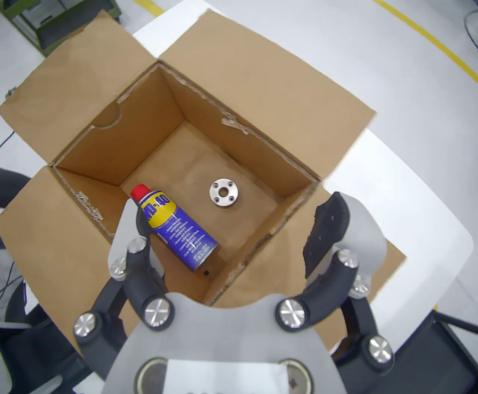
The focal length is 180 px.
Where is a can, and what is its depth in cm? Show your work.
Position in the image: (174, 227)
Edge pixels: (158, 236), (183, 210)
Apparent size = sqrt((183 - 158)^2 + (236 - 210)^2) = 36 px
Actual size ≈ 6.2 cm
Distance from the camera = focal length * actual size / apparent size = 180 * 6.2 / 36 = 31.0 cm
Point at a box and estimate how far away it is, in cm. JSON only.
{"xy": [186, 168], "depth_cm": 39.7}
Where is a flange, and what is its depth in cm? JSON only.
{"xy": [224, 191], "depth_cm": 37.2}
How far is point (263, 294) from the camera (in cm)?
20.0
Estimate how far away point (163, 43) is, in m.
0.458
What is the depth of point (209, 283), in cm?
32.5
